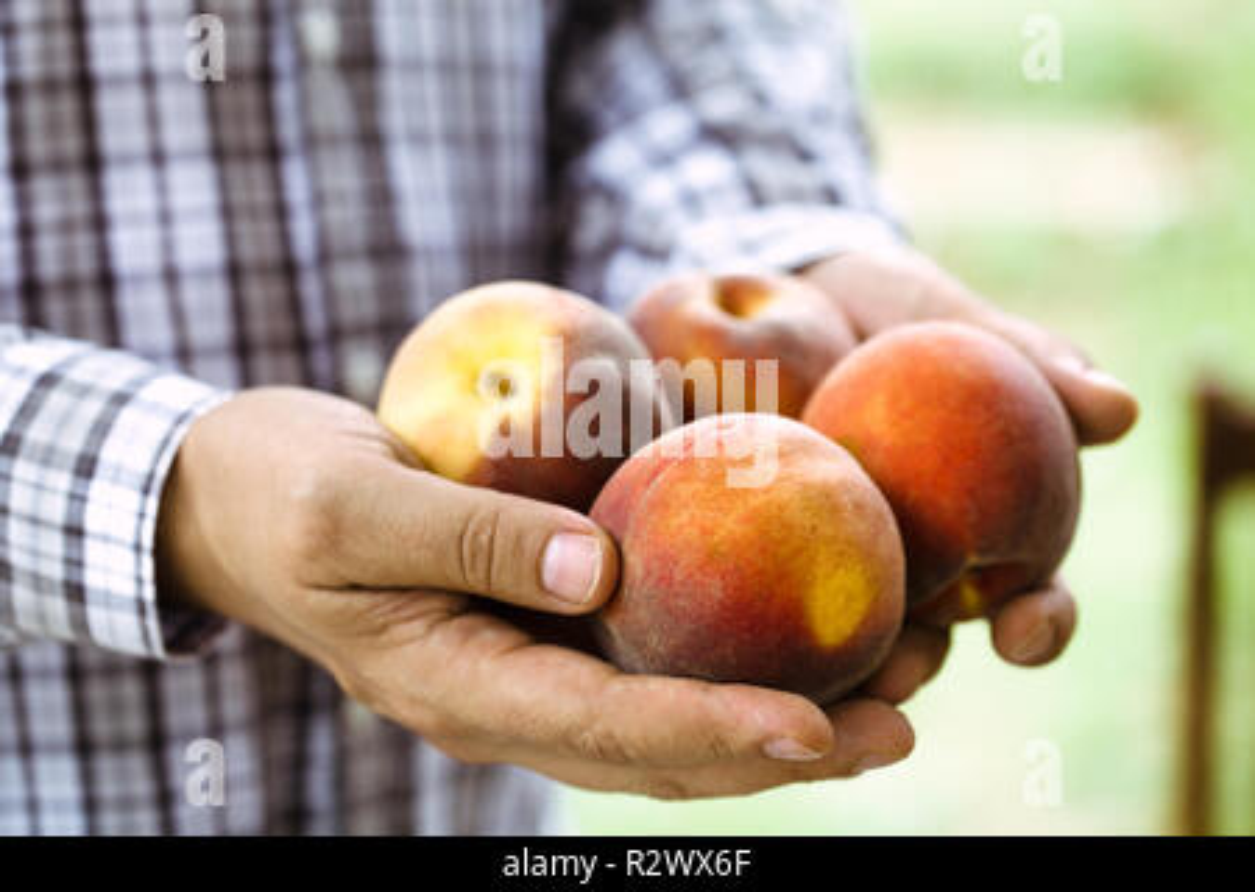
the peach at (751, 558), width
In cm, please. Round it. Digits only. 7
what depth is the peach at (751, 558) at
In cm, please. Round it. Digits only. 45
